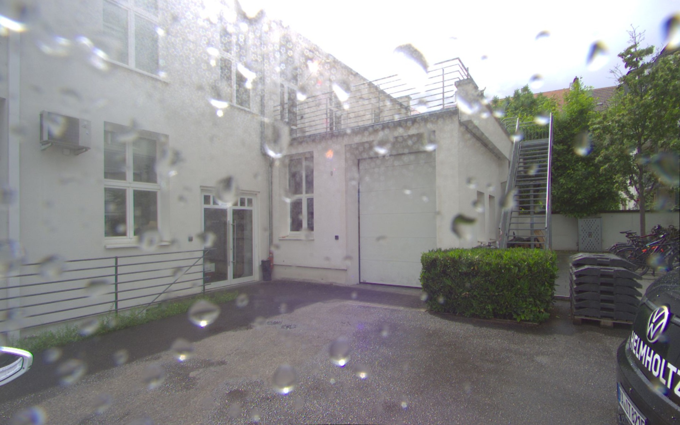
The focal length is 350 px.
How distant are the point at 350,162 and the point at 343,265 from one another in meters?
2.70

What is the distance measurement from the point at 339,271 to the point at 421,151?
3.71 meters

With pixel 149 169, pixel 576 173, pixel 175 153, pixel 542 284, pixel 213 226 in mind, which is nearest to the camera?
pixel 542 284

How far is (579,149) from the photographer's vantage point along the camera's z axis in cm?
1556

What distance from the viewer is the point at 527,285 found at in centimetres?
518

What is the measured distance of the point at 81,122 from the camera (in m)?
6.28

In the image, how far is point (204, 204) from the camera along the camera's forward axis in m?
8.98

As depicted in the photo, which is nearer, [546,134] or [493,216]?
[493,216]

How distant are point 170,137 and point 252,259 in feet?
13.2

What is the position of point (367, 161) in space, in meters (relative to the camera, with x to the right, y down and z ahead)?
(0.77, -1.55, 9.72)

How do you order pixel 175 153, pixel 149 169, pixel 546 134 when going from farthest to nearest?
pixel 546 134 → pixel 149 169 → pixel 175 153

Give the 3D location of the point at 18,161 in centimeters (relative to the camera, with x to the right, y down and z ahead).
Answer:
(-534, -92, 577)

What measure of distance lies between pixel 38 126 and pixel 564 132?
18949 millimetres

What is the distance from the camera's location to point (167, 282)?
8.01 m

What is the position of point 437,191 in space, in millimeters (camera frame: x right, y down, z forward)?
(2372, -647, 8468)

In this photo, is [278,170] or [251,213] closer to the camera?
[278,170]

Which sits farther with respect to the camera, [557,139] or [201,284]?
[557,139]

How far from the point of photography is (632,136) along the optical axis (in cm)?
1101

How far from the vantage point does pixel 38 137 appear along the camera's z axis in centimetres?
607

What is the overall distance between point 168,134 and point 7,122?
2.80m

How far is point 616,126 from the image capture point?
34.5 feet

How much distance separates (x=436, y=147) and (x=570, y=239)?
38.9 feet

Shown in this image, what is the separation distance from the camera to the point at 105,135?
6976 millimetres
